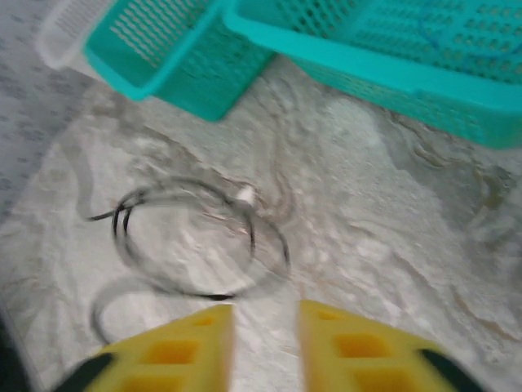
> What depth does the camera see the teal basket located at (x=357, y=41) at in millimetres? No need to be exact.
314 mm.
> Up or down in my own frame, to aim at the teal basket located at (x=357, y=41)?
Up.
> For the teal basket located at (x=357, y=41), what's the left/right correction for the gripper in millimetres? No need to be exact.
Right: 95 mm.
